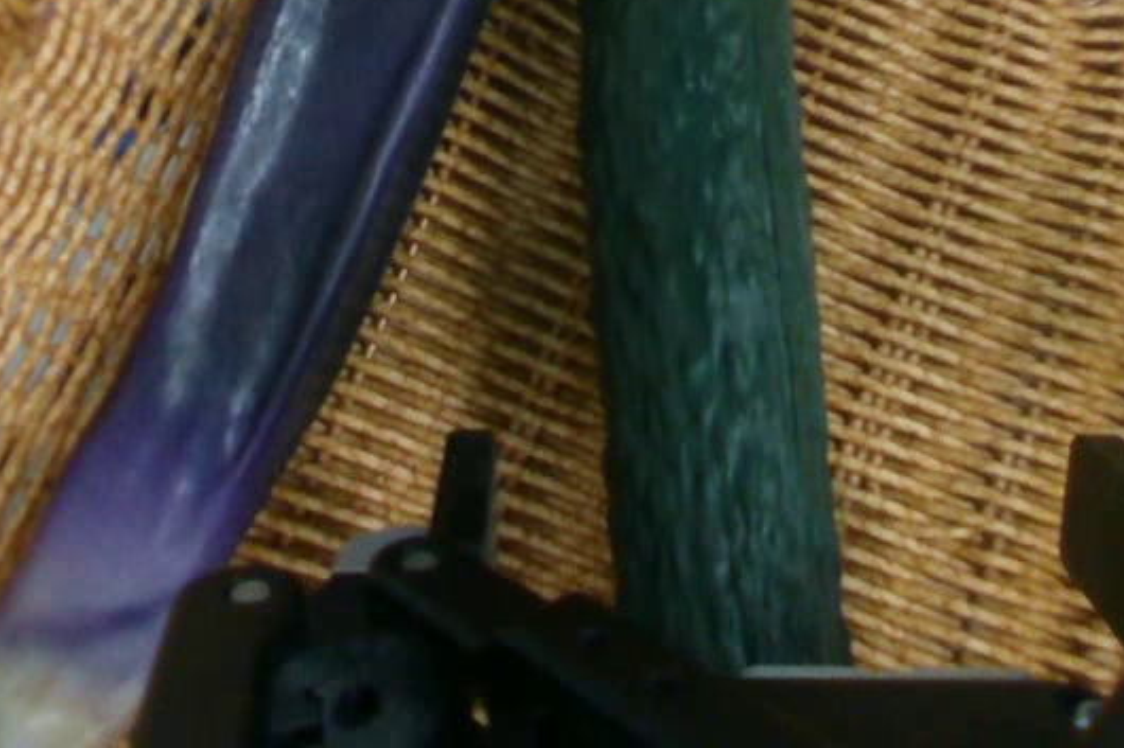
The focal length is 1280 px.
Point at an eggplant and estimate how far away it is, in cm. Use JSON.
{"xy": [317, 221], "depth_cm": 21.4}
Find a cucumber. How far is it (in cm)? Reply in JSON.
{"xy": [698, 240], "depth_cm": 19.6}
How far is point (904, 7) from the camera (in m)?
0.259
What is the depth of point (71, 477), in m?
0.204
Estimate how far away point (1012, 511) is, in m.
0.236
